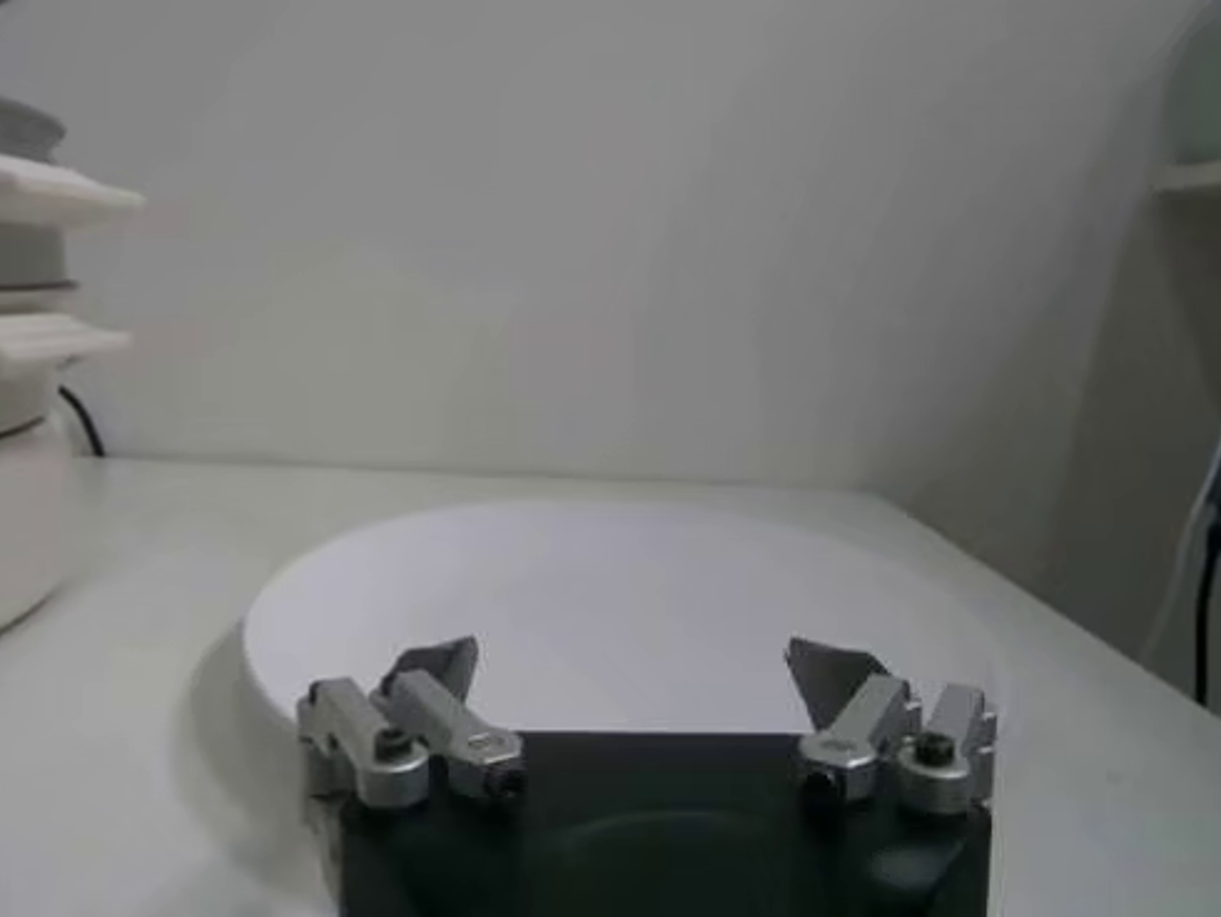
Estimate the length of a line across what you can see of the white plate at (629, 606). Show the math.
True size ≈ 31.5 cm
Edges: (250, 610), (975, 621)
Size in pixels = √((975 - 250)² + (621 - 610)²) = 725 px
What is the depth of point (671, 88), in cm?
63.4
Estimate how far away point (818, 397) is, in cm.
70.3
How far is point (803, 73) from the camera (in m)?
0.639
